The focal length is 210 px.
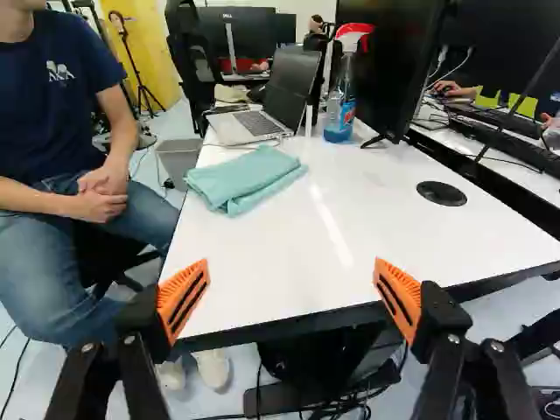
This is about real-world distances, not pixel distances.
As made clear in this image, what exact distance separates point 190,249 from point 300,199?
209mm

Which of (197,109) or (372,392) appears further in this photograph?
(197,109)

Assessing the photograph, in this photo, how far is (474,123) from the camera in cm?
67.3

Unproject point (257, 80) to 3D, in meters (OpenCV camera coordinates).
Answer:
(-0.273, -1.209, 1.838)

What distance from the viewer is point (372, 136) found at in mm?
674

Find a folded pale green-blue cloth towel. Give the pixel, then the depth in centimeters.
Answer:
(246, 178), 42.0 centimeters

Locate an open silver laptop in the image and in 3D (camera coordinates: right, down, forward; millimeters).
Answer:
(253,126), at (-118, -306, 698)

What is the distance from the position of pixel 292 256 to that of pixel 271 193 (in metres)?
0.164

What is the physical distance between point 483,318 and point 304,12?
200.51 inches

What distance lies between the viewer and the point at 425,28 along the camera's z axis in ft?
1.258

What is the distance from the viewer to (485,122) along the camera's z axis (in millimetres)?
765

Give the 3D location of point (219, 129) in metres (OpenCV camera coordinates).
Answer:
(-0.227, -0.291, 0.683)

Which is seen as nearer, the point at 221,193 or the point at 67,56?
the point at 221,193

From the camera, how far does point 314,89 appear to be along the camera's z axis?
2.016 ft

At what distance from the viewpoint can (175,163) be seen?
163.0 centimetres

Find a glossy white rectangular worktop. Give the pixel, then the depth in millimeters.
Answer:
[271, 271], 276 millimeters

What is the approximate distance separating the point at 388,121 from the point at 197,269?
0.566m

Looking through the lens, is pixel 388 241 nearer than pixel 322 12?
Yes

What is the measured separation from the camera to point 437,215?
368mm

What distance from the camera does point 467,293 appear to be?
27.7 centimetres
